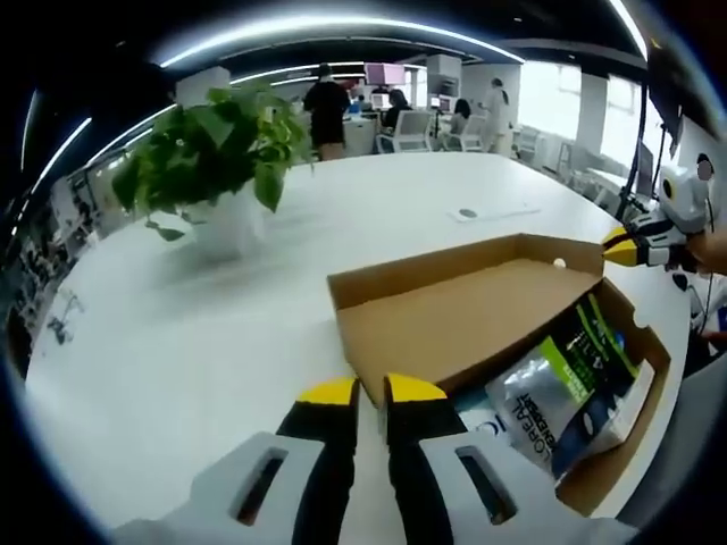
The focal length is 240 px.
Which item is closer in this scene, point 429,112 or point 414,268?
point 414,268

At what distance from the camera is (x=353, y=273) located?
0.850 ft

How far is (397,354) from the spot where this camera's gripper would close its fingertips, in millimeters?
40

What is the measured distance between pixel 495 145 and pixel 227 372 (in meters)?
4.143

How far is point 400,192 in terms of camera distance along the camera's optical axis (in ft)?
1.892

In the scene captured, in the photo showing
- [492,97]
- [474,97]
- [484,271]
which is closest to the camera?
[484,271]

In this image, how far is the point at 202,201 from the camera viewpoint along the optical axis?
0.273 metres

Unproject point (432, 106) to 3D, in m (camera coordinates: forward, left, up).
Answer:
(3.024, -0.931, 2.558)

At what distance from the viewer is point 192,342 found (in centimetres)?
24.5

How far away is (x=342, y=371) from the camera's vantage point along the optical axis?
0.227 meters

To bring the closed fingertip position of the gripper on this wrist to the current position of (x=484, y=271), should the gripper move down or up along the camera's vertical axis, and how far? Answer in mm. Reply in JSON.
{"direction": "up", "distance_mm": 48}

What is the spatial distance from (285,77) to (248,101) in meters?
6.175

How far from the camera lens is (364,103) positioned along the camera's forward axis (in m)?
4.040

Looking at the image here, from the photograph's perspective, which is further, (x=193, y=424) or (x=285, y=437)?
(x=193, y=424)

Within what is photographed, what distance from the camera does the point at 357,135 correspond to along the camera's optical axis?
259.8cm

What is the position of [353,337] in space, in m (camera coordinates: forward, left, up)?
(0.191, 0.015, -0.055)

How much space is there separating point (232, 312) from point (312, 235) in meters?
0.206

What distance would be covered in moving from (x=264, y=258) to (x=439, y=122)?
3.851 m

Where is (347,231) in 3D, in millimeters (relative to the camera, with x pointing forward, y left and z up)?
(435, 47, 72)

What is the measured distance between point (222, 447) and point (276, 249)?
32.9cm

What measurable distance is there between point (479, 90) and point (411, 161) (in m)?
5.674

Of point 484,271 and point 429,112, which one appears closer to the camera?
point 484,271

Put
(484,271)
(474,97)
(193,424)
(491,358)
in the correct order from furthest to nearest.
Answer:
(474,97), (484,271), (193,424), (491,358)

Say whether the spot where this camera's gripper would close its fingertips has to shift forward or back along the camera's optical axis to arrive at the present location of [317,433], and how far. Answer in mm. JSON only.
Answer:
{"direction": "back", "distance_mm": 60}

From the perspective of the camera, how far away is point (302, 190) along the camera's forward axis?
624mm

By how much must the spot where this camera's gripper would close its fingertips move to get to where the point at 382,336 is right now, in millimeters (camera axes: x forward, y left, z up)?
(61, -10, -2)

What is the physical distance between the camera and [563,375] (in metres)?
0.140
